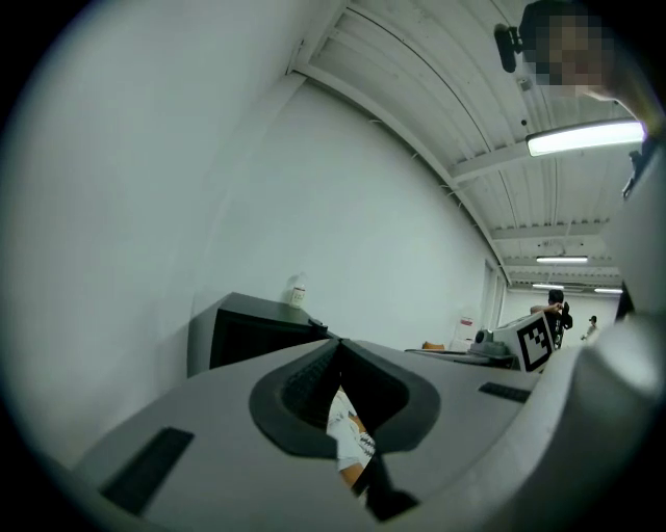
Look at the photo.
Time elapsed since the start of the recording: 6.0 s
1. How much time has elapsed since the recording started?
The elapsed time is 6.0 s.
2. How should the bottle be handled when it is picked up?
Grip it gently and keep it upright.
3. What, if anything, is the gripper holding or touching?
The gripper does not appear to be clearly holding any object.
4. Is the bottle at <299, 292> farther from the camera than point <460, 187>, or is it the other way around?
Point <460, 187>.
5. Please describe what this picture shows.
The picture is a fisheye view of a white-walled room with a ribbed ceiling and strip lights, showing dark and grey equipment in the foreground, a black-and-white square marker, and several people.
